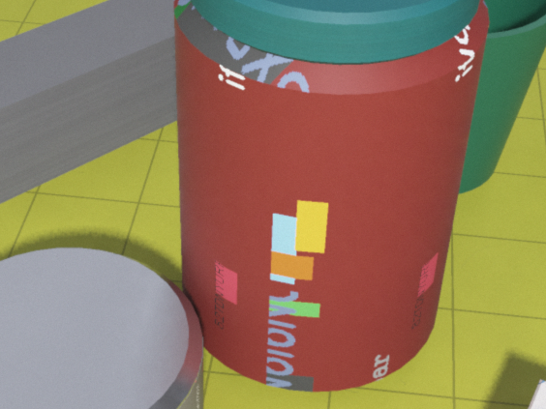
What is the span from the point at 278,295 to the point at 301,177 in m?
0.046

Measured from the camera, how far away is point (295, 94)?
278mm

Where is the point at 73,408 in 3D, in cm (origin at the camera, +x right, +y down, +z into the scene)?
(-5.4, 5.6, 30.6)

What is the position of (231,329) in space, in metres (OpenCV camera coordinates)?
(-0.013, 0.038, 0.344)

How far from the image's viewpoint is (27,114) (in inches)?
16.10

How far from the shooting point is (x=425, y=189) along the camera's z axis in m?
0.309

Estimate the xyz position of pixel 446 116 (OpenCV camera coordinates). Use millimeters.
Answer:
(46, -23, 297)

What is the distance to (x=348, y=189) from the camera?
297 mm

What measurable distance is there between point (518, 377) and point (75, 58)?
200 millimetres

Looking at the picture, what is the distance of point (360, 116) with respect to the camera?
0.924 feet

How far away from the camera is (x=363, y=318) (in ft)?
1.089

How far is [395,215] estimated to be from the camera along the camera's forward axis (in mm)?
308

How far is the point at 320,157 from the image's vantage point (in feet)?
0.951

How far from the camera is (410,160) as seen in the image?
29.7 cm
